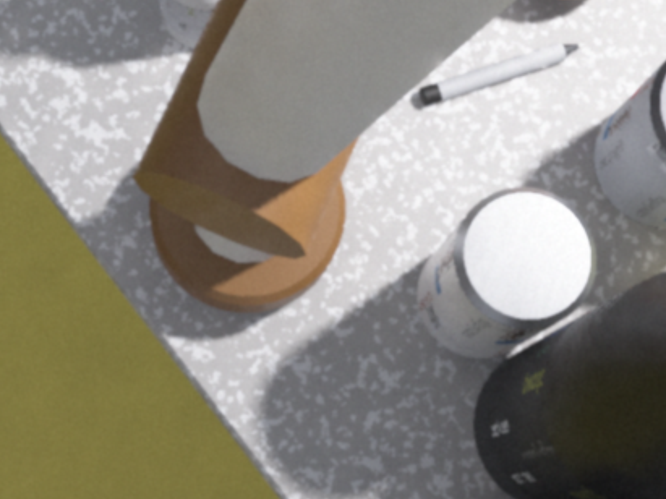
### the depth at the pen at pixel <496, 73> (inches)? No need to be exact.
31 inches

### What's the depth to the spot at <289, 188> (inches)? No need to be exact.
22 inches

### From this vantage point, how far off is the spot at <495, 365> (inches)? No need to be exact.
31 inches

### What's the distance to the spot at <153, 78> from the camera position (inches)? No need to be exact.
31 inches

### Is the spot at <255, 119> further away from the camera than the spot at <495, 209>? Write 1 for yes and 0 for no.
0

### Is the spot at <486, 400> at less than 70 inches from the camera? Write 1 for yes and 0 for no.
1

